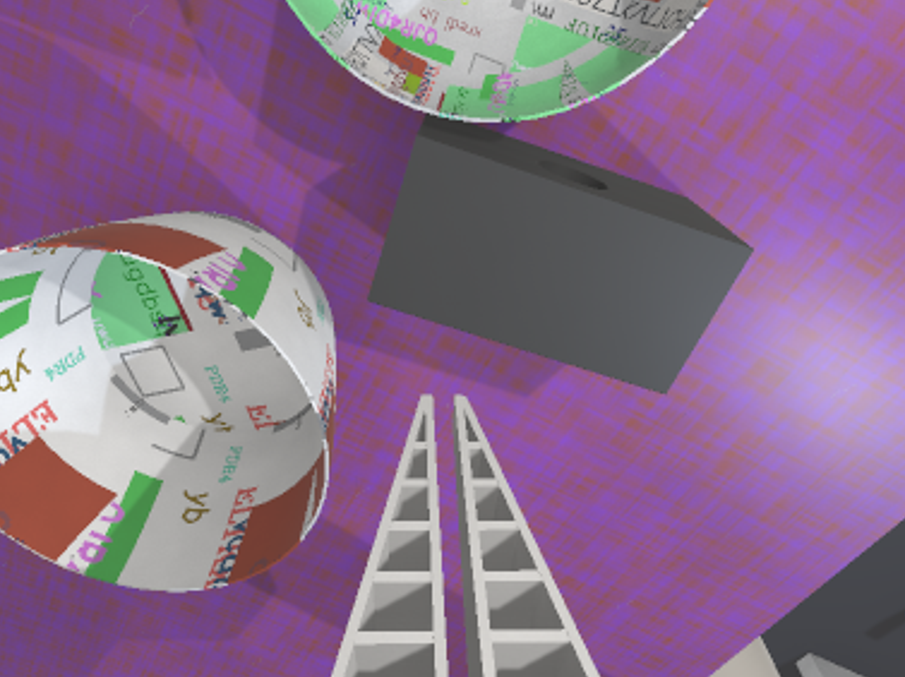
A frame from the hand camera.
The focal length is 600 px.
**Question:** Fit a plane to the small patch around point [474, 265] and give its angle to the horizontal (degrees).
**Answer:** 0°

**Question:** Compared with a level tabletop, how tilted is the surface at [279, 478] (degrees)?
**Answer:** 79°

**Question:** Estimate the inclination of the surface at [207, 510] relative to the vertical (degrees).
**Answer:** 10°

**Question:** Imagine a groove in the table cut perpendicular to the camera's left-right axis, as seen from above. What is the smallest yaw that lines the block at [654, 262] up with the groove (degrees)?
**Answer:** 74°

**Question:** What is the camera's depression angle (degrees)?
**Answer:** 62°

